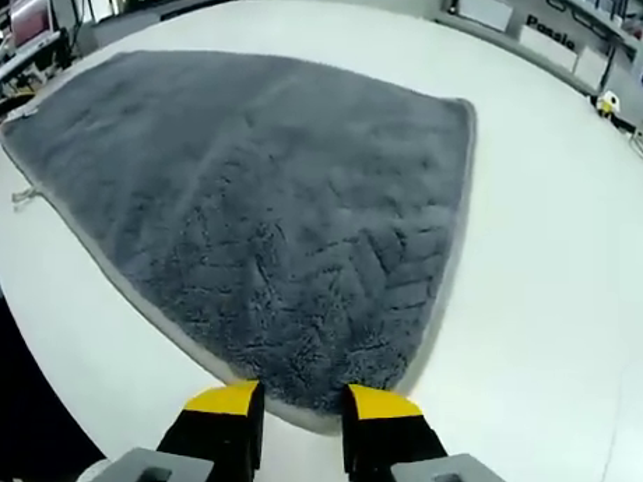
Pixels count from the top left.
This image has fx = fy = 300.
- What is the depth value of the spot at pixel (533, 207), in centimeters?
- 21.1 cm
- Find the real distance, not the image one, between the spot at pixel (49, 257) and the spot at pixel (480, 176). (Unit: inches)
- 13.8 in
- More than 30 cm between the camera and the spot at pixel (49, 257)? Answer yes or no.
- no
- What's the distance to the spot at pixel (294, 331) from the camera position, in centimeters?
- 13.6 cm
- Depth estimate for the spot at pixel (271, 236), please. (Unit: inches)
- 6.6 in
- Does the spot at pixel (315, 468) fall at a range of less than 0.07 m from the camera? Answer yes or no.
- no
